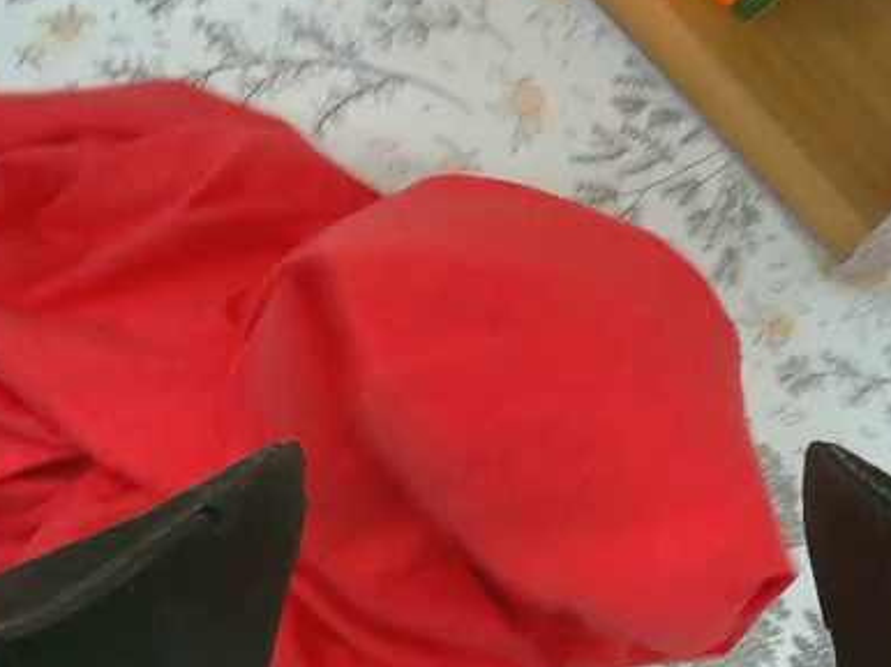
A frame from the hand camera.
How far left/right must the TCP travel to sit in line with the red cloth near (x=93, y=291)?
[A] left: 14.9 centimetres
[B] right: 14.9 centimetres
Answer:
A
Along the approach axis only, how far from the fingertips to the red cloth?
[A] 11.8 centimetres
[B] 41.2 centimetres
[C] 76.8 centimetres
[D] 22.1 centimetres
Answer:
A
